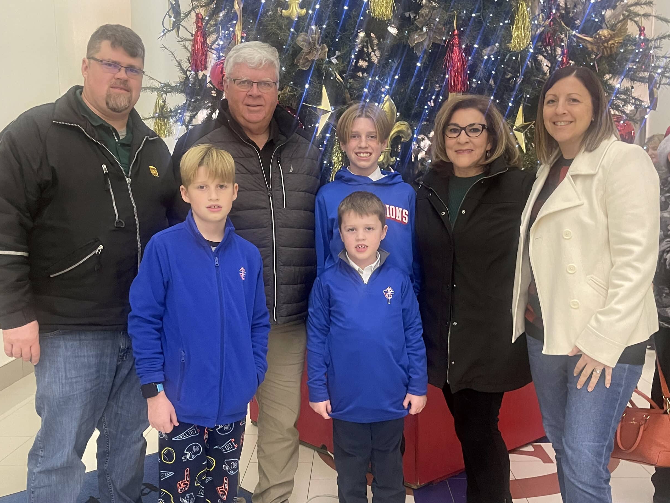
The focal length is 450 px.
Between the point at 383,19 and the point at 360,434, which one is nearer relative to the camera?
the point at 360,434

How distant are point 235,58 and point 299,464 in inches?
78.1

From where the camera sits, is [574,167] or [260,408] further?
[260,408]

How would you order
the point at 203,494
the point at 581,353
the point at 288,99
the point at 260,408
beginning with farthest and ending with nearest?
the point at 288,99, the point at 260,408, the point at 203,494, the point at 581,353

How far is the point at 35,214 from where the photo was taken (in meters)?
1.46

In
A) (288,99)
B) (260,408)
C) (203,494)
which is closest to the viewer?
(203,494)

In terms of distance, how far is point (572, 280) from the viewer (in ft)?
4.22

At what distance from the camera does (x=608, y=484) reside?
1.29m

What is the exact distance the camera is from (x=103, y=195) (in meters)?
1.51

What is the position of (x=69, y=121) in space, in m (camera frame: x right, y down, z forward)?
(-0.87, -0.43, 1.48)

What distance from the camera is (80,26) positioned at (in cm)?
400

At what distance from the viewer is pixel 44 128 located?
1.45 metres

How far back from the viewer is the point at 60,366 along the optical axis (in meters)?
1.47

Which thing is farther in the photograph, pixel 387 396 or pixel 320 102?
pixel 320 102

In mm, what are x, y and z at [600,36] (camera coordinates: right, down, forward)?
(1337, -1081, 2289)

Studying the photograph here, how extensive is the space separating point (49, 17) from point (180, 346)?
3.66 meters

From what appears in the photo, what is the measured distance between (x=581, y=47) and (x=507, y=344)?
1802mm

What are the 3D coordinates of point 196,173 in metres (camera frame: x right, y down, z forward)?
(-0.45, -0.26, 1.47)

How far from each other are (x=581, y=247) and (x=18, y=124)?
5.78 feet

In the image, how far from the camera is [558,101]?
1.37m

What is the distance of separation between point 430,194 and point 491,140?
0.93 ft

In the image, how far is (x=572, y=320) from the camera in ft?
4.21

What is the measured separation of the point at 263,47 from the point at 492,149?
0.96 meters
